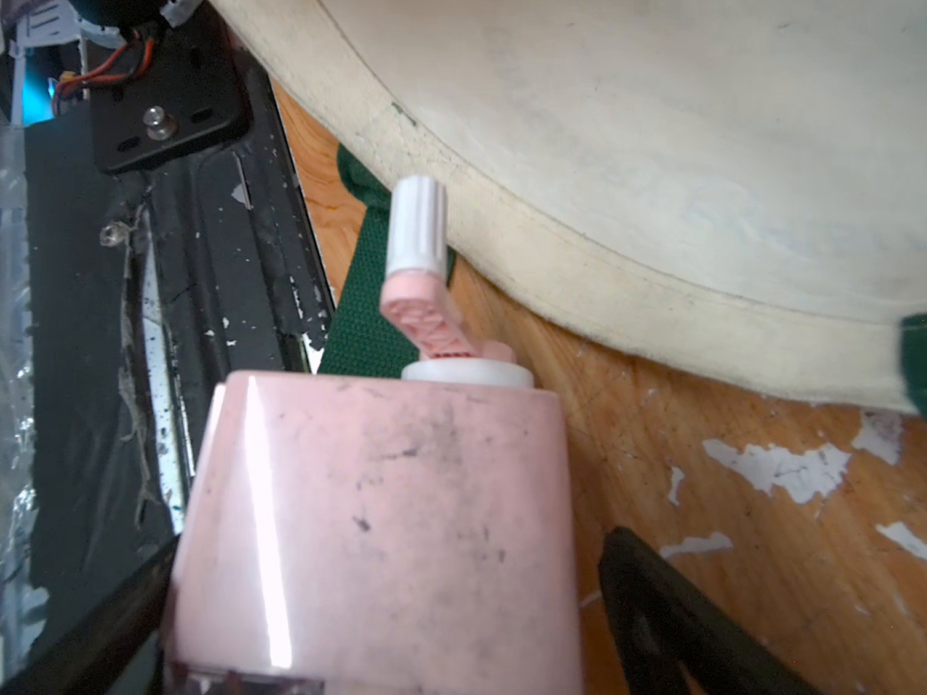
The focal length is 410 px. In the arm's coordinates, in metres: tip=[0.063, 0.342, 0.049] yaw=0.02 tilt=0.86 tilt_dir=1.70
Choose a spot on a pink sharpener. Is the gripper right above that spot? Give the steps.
Pink sharpener: at (374, 567)
Spot straight below the gripper: (408, 554)
Error right in the image ≈ -0.003 m
Error up in the image ≈ 0.000 m
Image right, in the arm's axes = (cos(yaw), sin(yaw)) = (cos(0.02), sin(0.02)) = (1.000, 0.020)
Image up, in the arm's axes = (-sin(yaw), cos(yaw)) = (-0.020, 1.000)
Move = error right * image right + error up * image up = -0.003 * (1.000, 0.020) + 0.000 * (-0.020, 1.000) = (-0.003, 0.000) m
New position = tip + move = (0.063, 0.342) + (-0.003, 0.000) = (0.060, 0.342) m
Length of the move = sqrt((-0.003)^2 + 0.000^2) = 0.003 m
Lined up (within 0.02 m)? 0.003 < 0.02, so yes
